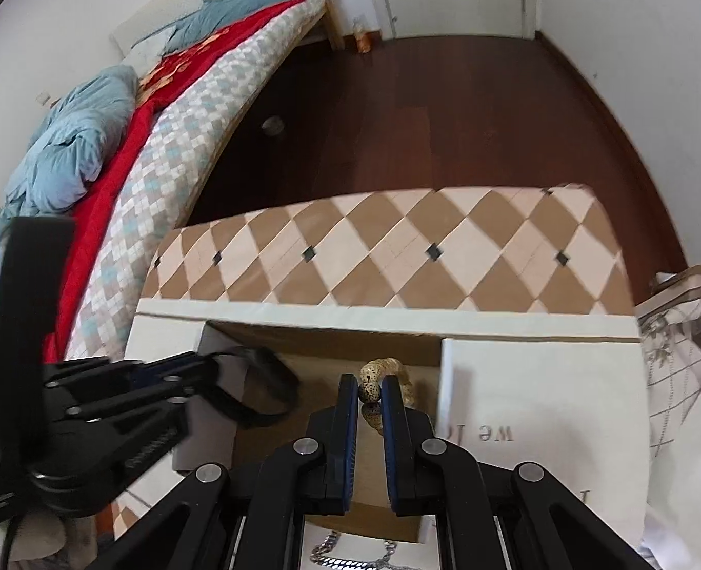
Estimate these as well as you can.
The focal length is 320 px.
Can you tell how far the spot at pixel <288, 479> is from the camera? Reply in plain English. The depth of the spot at pixel <288, 479> is 6.1 cm.
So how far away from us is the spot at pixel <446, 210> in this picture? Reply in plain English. From the look of it, the spot at pixel <446, 210> is 29.1 cm from the camera.
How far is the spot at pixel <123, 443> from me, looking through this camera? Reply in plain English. Seen from the camera, the spot at pixel <123, 443> lies at a depth of 8.4 cm.
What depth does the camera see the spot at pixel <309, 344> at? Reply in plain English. The distance between the camera and the spot at pixel <309, 344> comes out to 22.7 cm.
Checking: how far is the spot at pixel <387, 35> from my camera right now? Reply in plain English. The z-distance from the camera to the spot at pixel <387, 35> is 147.2 cm.
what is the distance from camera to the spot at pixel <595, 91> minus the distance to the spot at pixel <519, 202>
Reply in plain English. Along the viewing axis, the spot at pixel <595, 91> lies beyond the spot at pixel <519, 202> by 55.2 cm.
